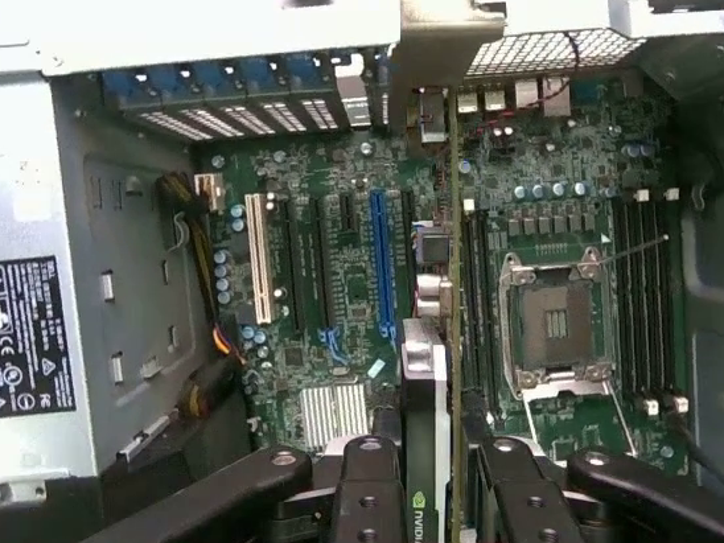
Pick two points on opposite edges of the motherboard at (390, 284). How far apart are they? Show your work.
Physical span ≈ 31.8 cm
Edges: (217, 291), (679, 273)
Span in pixels = √((679 - 217)² + (291 - 273)²) = 462 px
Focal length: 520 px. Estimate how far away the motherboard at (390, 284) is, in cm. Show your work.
Distance = focal length · physical span / span in pixels = 520 · 31.8 / 462 = 35.8 cm
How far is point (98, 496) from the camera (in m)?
0.214
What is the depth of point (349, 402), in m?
0.355
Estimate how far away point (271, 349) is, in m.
0.356
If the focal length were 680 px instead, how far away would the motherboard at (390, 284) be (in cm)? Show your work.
Distance = focal length · physical span / span in pixels = 680 · 31.8 / 462 = 46.8 cm
